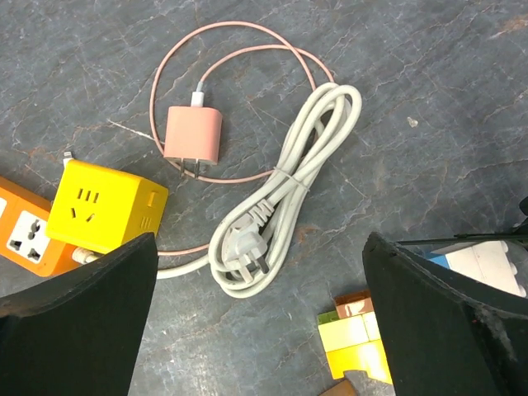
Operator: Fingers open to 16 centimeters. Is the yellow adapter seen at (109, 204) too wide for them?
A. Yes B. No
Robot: B
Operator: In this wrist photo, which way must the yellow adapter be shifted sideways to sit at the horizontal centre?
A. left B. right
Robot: B
